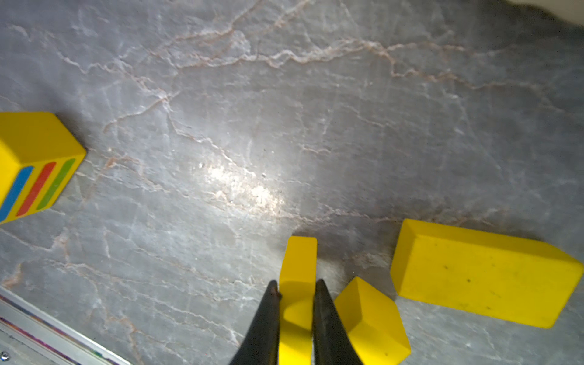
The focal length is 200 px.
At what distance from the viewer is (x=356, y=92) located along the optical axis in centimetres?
8.7

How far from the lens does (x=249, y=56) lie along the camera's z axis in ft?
0.30

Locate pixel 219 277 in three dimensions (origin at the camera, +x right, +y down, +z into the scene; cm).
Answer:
(-4.5, 5.8, 12.6)

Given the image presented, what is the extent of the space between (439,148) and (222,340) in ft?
0.55

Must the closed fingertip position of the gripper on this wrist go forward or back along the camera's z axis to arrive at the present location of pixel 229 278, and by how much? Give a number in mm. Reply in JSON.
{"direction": "forward", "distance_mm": 30}

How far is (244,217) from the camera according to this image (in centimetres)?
11.2

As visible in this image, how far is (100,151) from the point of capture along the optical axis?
0.12 metres

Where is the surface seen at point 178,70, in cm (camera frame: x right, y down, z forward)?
(-5.5, -4.8, 9.8)

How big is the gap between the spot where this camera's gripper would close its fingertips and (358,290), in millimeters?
32

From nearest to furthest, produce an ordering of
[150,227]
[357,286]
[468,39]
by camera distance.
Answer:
[468,39] < [357,286] < [150,227]

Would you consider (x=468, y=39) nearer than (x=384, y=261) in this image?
Yes

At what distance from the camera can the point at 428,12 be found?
0.08 m

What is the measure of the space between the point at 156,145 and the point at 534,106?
0.554 feet

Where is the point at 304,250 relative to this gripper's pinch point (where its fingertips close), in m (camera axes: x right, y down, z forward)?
(0.005, -0.018, 0.003)

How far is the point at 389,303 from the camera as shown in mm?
104

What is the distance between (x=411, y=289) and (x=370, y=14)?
0.11 metres

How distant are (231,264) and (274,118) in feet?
0.27

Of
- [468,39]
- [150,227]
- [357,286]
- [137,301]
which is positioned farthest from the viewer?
[137,301]

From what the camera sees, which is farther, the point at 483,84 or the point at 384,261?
the point at 384,261

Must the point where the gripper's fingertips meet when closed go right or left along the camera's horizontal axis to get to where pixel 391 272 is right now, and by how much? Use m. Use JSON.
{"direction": "right", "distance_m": 0.048}

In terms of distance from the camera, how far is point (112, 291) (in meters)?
0.15

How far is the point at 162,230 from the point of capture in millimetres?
125

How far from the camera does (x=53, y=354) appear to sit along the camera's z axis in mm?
189

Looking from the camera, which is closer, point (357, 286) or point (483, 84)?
point (483, 84)

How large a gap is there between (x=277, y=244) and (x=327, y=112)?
69mm

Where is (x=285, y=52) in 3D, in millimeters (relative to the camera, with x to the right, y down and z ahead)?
(-3, -50, 88)

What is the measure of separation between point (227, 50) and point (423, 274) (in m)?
0.12
